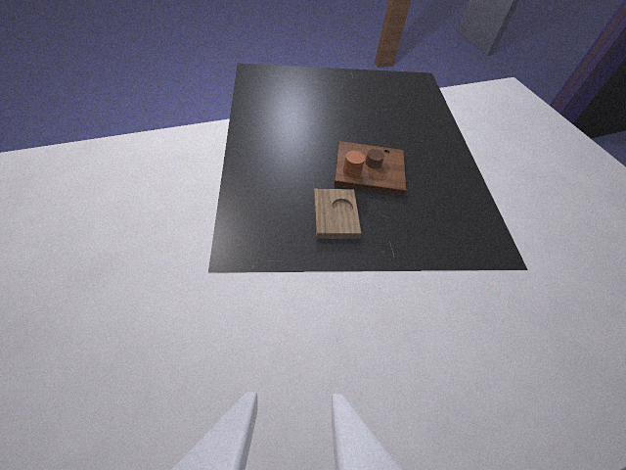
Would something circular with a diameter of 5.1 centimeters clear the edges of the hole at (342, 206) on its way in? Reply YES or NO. NO
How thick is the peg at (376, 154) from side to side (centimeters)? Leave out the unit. 2.4
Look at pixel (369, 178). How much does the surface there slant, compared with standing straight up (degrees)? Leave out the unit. 90
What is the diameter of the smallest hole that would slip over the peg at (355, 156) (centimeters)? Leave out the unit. 2.5
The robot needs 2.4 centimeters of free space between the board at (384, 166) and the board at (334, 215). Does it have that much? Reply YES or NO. NO
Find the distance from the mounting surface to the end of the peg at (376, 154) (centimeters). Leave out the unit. 1.5
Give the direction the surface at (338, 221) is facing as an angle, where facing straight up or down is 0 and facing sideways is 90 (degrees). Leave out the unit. 0
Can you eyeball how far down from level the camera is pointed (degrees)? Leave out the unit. 53
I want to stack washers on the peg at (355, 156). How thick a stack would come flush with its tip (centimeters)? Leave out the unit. 2.5
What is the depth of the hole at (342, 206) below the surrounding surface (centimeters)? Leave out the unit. 0.5
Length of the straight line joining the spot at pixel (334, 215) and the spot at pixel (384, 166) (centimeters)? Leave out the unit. 12.1
